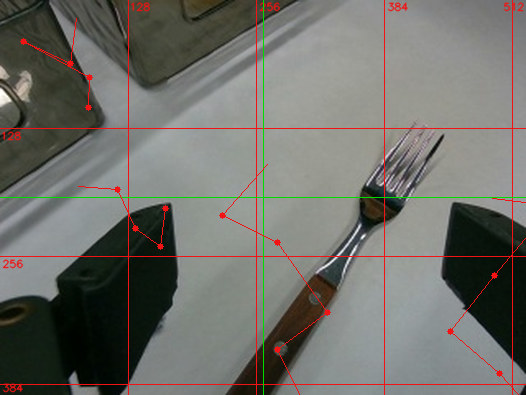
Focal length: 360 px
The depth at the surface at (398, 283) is 0.175 meters.
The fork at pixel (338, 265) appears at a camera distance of 0.177 meters.
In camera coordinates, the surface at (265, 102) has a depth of 0.223 meters.
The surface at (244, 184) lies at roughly 0.197 meters from the camera.
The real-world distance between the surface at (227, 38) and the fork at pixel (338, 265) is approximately 0.163 meters.
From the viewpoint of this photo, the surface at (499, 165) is 0.209 meters away.
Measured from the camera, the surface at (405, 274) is 0.178 meters away.
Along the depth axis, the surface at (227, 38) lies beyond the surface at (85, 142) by 0.033 meters.
